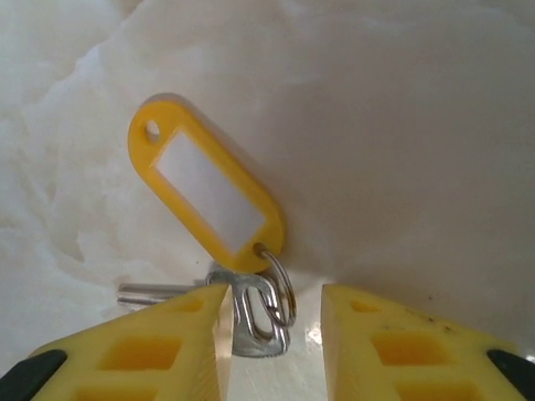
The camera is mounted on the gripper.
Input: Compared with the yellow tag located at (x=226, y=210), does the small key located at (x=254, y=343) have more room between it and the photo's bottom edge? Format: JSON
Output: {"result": "no"}
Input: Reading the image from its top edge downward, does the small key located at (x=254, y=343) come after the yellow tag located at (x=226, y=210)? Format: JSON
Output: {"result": "yes"}
